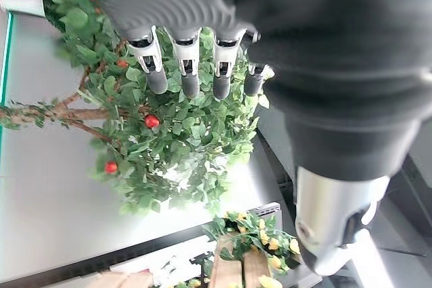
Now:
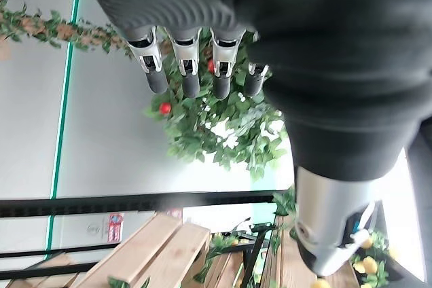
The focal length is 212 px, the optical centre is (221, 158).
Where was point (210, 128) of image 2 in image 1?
[162, 175]
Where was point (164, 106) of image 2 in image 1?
[109, 165]
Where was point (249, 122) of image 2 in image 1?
[193, 164]
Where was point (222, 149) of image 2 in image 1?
[177, 193]
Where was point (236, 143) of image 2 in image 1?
[188, 185]
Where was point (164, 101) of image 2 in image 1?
[109, 160]
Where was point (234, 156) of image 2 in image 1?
[190, 197]
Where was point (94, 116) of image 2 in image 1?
[31, 190]
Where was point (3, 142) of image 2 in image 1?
out of view
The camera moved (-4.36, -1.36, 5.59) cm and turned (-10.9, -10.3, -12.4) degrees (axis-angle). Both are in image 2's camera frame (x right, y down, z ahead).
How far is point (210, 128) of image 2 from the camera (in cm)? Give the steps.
Same point in image 1: (162, 175)
Lens distortion: small
Corrected for the turn = (162, 175) rotated by (10.9, 10.3, 12.4) degrees = (203, 126)
Parallax in x = 203 − 210 = -7 px, too small to triangulate
Depth ≈ 98.2 cm
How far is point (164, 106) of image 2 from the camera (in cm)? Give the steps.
Same point in image 1: (109, 165)
Lens distortion: small
Corrected for the turn = (109, 165) rotated by (10.9, 10.3, 12.4) degrees = (157, 106)
Parallax in x = 157 − 164 = -7 px, too small to triangulate
Depth ≈ 101.0 cm
